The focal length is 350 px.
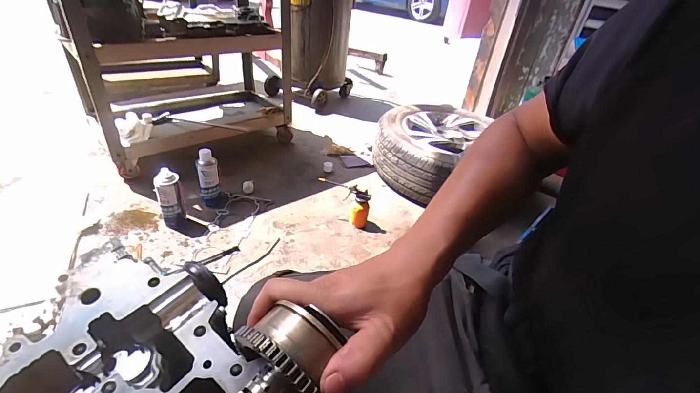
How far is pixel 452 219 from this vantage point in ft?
1.059

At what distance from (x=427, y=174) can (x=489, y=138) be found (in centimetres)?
89.8

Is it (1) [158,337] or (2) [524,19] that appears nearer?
(1) [158,337]

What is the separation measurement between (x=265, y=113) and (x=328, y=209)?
0.616m

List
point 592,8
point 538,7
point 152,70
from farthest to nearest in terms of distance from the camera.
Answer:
point 152,70
point 538,7
point 592,8

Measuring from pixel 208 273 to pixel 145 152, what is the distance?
34.14 inches

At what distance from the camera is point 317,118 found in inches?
82.34

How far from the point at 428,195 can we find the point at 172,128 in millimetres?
1087

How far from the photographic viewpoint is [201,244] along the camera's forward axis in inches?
40.78

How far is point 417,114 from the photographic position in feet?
5.301

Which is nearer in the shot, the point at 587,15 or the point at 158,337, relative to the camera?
the point at 158,337

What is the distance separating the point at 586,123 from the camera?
0.277 metres

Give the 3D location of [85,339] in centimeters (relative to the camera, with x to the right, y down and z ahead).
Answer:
(-18.0, 9.7, 24.2)

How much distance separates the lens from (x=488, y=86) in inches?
81.04

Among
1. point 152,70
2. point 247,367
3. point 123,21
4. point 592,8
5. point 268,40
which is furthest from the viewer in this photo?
point 152,70

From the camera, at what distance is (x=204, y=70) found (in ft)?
8.443

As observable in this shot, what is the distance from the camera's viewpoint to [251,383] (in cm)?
22.7

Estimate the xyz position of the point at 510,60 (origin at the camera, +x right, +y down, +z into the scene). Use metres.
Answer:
(0.887, -0.752, 1.958)

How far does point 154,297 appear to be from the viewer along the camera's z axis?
268mm

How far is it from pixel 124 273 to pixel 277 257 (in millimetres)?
766

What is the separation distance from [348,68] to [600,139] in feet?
8.786

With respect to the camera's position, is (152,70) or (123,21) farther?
(152,70)

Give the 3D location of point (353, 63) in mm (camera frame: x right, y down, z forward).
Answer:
(25, -1037, 2750)
